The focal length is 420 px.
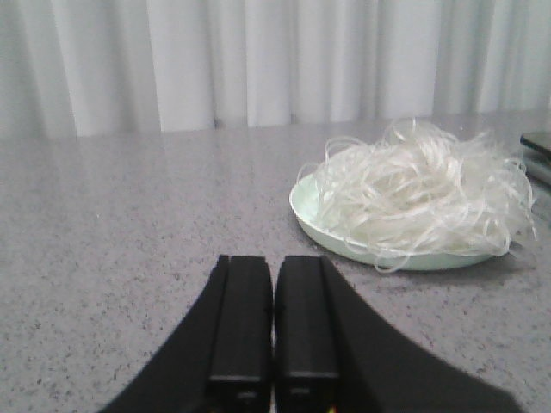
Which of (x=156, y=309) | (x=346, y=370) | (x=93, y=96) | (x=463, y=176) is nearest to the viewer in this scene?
(x=346, y=370)

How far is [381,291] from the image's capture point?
26.9cm

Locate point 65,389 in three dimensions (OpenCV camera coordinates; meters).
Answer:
(-0.103, 0.099, 0.208)

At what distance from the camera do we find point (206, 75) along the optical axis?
2.248 ft

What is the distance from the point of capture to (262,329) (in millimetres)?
84

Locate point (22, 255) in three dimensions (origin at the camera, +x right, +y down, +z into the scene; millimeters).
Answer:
(-201, 54, 337)

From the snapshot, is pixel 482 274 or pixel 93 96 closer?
pixel 482 274

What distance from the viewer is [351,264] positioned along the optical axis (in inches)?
11.74

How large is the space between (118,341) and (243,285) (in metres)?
0.173

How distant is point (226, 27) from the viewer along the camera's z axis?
0.675m

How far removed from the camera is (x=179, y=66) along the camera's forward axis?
26.25 inches

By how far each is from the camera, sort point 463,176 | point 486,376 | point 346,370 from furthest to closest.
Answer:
point 463,176 → point 486,376 → point 346,370

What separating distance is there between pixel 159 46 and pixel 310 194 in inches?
15.70

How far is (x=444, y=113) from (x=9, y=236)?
667 mm

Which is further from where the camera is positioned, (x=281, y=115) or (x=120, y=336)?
(x=281, y=115)

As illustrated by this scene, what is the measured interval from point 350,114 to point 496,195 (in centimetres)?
47.1

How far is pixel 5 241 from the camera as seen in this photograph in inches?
14.22

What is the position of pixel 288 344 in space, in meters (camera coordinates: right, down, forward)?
(0.002, 0.030, 0.082)

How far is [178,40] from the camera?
652mm

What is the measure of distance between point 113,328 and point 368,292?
15.6cm

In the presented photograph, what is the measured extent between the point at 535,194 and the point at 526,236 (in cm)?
9.4

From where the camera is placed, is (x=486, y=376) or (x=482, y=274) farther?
(x=482, y=274)

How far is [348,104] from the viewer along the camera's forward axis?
72.0 cm
